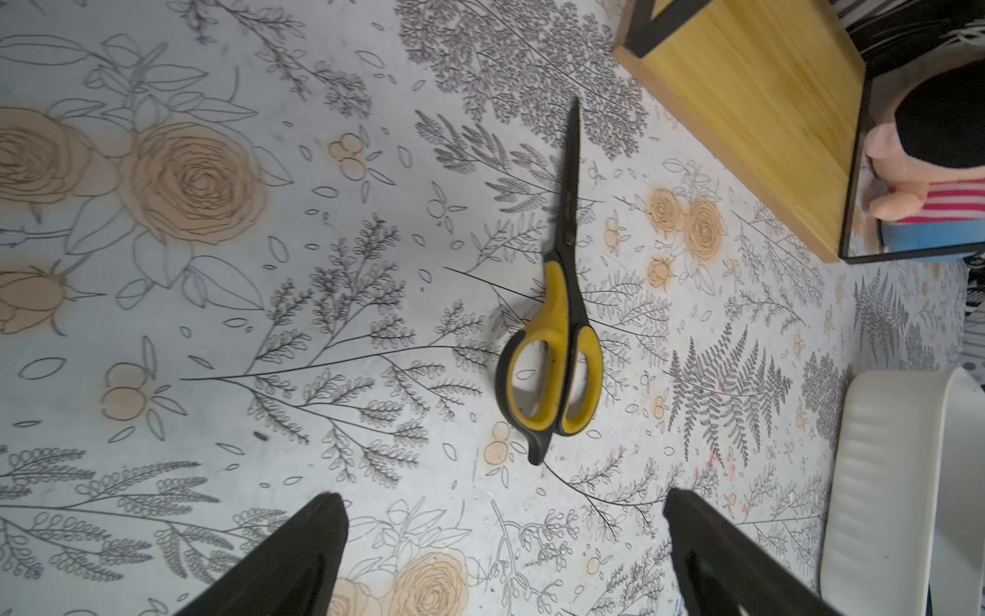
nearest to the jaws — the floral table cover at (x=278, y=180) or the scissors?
Considering the floral table cover and the scissors, the one nearest the gripper tips turns out to be the scissors.

